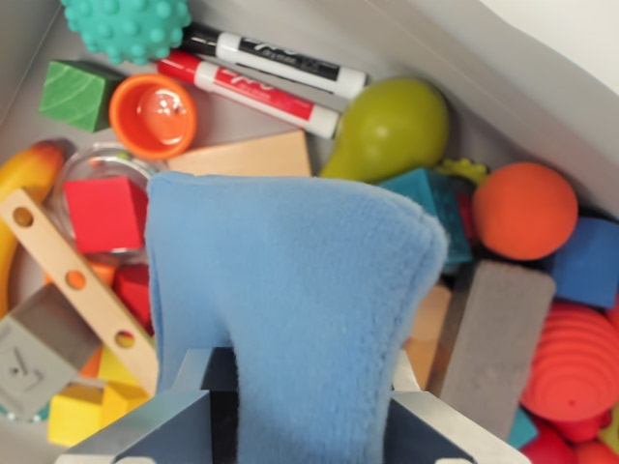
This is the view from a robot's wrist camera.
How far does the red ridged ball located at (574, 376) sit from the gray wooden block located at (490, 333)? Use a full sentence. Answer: The Euclidean distance from the gray wooden block located at (490, 333) to the red ridged ball located at (574, 376) measures 6.2 centimetres.
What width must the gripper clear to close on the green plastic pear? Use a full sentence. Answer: The green plastic pear is approximately 6.3 centimetres in width.
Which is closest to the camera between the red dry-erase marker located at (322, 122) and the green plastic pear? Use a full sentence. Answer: Between the red dry-erase marker located at (322, 122) and the green plastic pear, the one that comes first in depth is the green plastic pear.
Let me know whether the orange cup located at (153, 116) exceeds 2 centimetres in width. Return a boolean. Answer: true
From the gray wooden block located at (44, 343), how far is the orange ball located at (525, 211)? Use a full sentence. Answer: Taking depth into account, the gray wooden block located at (44, 343) and the orange ball located at (525, 211) are 29.8 centimetres apart.
